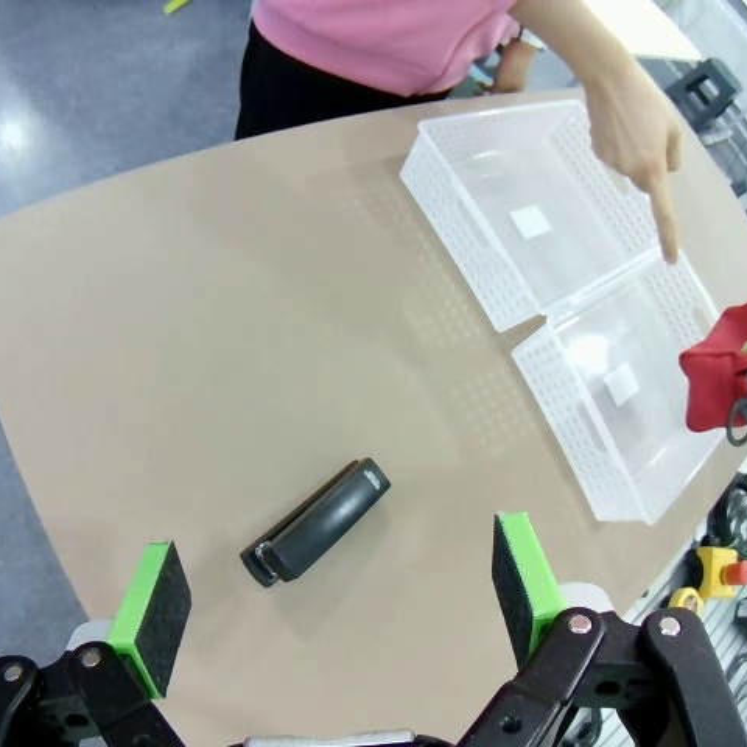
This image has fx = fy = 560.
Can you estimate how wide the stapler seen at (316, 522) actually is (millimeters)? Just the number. 36
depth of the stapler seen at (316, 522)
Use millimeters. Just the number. 378
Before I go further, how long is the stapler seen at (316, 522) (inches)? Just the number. 5
